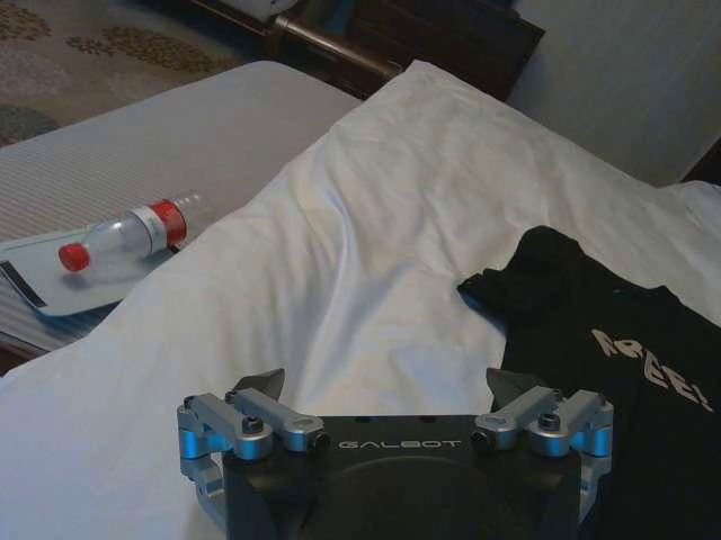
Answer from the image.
Of the two, the flat pale tray @ (x=69, y=294) and the surface at (x=675, y=151), the farther is the surface at (x=675, y=151).
In camera coordinates, the surface at (x=426, y=335) has a depth of 43 centimeters.
The camera sees the surface at (x=567, y=47) at a depth of 305 centimeters.
By my estimate, the surface at (x=491, y=34) is 269 centimeters from the camera.
Weighing the surface at (x=281, y=216) against the surface at (x=510, y=152) for camera distance, the nearer is the surface at (x=281, y=216).
The camera sees the surface at (x=651, y=120) at a depth of 318 centimeters.
The vector from the surface at (x=281, y=216) to the flat pale tray @ (x=69, y=294) has a length of 27 centimeters.
The surface at (x=675, y=151) and the surface at (x=426, y=335) sit about 373 centimeters from each other.
